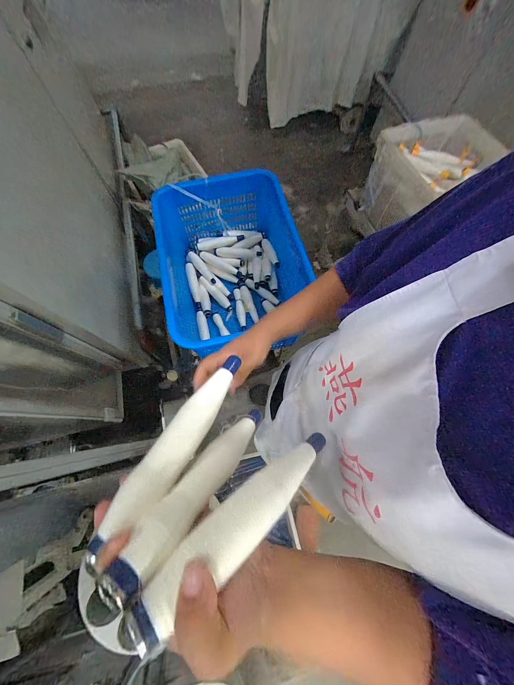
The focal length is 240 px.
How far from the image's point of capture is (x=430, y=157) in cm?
94.6

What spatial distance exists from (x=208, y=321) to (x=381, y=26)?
2341mm

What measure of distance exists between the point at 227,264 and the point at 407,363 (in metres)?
0.891

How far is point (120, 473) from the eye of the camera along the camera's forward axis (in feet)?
2.508

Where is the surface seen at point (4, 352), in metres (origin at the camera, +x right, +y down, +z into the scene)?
(-0.649, 0.027, 0.618)

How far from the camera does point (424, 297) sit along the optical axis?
0.201 m

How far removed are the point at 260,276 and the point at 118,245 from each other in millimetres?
841

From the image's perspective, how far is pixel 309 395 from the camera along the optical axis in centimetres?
34.1

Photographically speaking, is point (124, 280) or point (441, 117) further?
point (124, 280)

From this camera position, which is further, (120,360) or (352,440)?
(120,360)

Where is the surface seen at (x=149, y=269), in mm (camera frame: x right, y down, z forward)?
(-638, -435, 1426)

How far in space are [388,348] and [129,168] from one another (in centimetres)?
152.5

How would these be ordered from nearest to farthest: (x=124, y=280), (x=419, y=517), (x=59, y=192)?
(x=419, y=517) → (x=59, y=192) → (x=124, y=280)

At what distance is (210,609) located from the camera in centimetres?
13.8

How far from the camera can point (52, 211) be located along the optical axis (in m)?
1.059

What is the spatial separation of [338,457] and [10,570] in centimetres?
67.3

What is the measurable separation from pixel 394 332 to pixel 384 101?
97.18 inches

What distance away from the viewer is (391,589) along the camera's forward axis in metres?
0.226

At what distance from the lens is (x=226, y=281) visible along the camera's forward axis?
3.254 ft

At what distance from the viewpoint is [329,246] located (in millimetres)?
1558

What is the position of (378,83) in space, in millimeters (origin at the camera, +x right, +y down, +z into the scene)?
(848, -1814, 1683)

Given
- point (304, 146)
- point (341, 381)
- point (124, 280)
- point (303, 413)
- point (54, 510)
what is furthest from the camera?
point (304, 146)

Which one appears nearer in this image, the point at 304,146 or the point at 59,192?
the point at 59,192
